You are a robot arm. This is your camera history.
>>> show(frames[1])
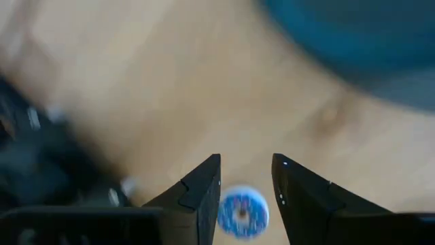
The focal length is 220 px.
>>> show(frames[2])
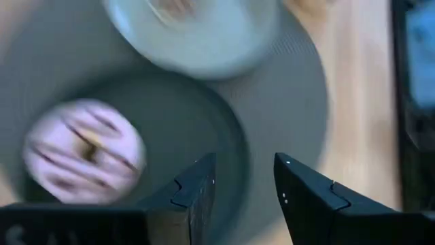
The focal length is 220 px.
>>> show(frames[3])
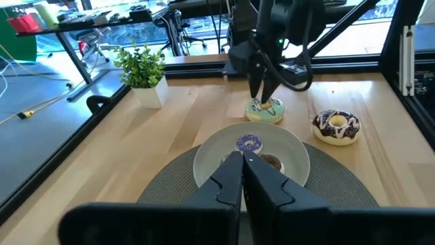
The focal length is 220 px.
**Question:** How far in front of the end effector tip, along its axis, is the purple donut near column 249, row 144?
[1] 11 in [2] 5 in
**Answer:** 1

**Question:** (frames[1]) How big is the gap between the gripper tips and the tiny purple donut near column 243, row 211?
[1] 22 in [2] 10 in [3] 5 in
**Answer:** 3

